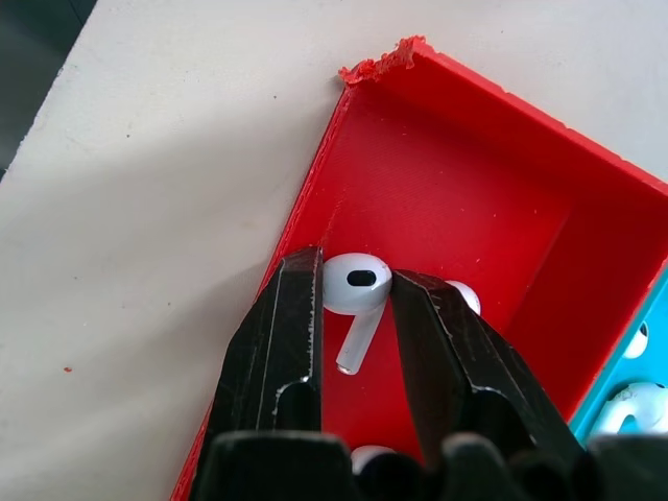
<question>What's the spatial distance between the red tray located at (491, 197) and the spot at pixel (623, 258)?</question>
<answer>0.032 m</answer>
<question>What's the depth of the red tray located at (491, 197) in this frame?</question>
<answer>0.106 m</answer>
<question>Is the spot at pixel (331, 91) nearer to the camera than the spot at pixel (482, 352), or the other way round?</question>
<answer>the spot at pixel (482, 352)</answer>
<question>What's the depth to the earbud located at (355, 284)?</question>
<answer>0.093 m</answer>
